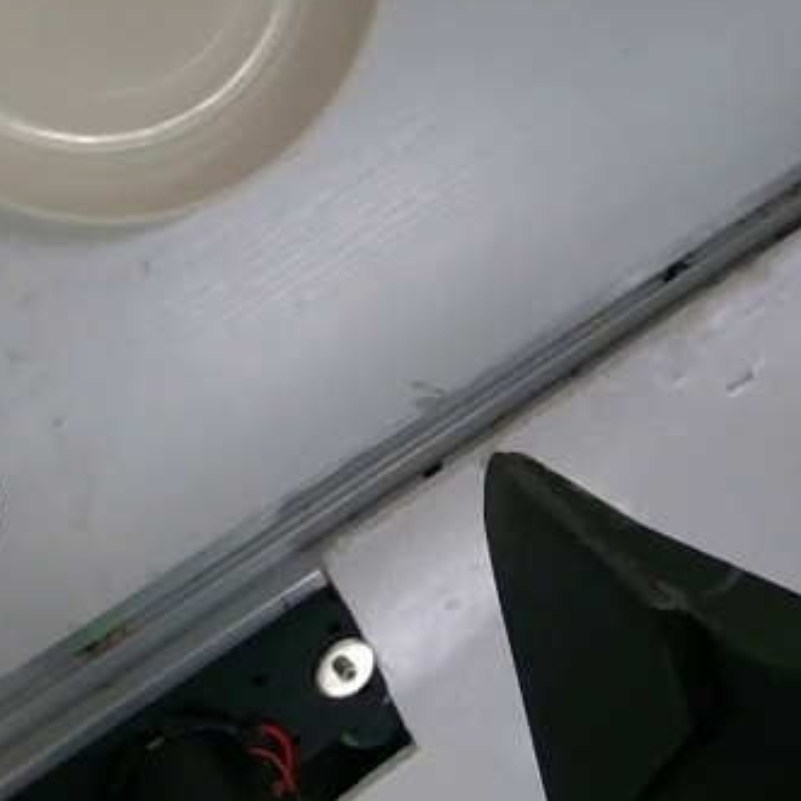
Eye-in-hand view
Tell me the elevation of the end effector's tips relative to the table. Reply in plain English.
The tips are 20.0 centimetres up.
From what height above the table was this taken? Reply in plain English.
The camera is at 32.9 centimetres.
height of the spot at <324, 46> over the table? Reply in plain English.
It's 1.7 centimetres up.
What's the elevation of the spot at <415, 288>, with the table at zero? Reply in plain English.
Its height is 0.0 centimetres.
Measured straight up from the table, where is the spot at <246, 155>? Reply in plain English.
Its height is 2.0 centimetres.
